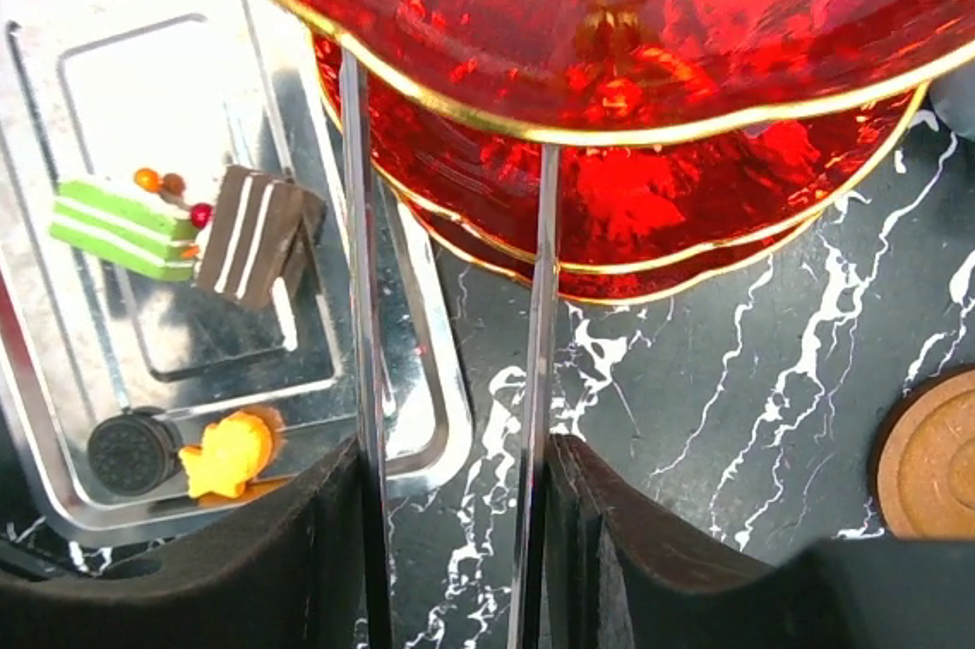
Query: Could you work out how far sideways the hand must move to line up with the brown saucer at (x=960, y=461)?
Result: right: 24.1 centimetres
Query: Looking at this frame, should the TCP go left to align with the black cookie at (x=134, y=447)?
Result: yes
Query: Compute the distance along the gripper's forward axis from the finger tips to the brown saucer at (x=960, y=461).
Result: roughly 9.0 centimetres
